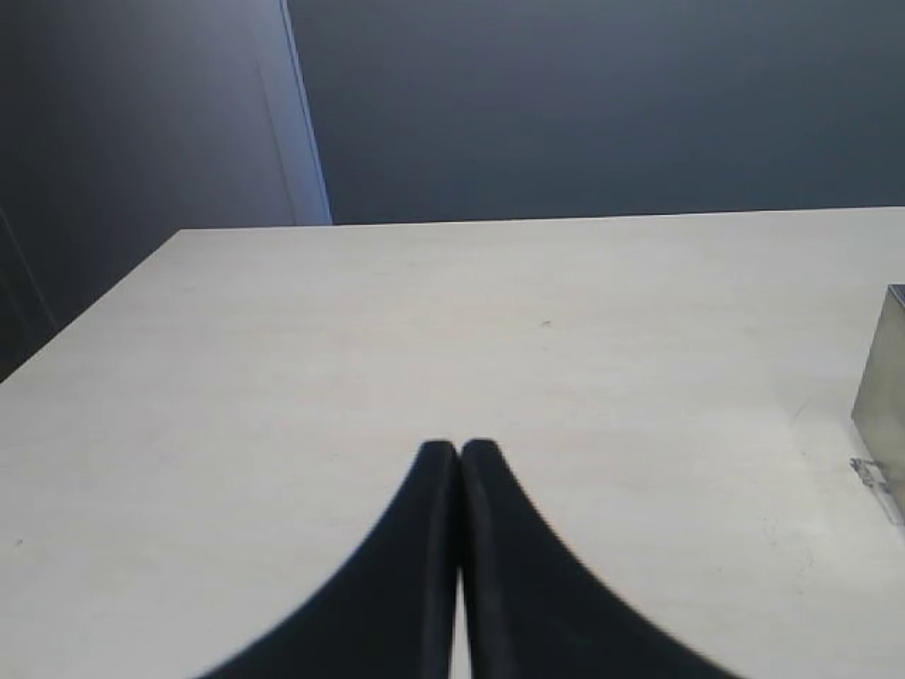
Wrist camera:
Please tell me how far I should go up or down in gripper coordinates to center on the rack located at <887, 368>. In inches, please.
3.5 in down
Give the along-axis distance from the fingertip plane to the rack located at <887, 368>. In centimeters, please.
about 23.8 cm
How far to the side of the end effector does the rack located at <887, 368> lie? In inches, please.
9.1 in to the right
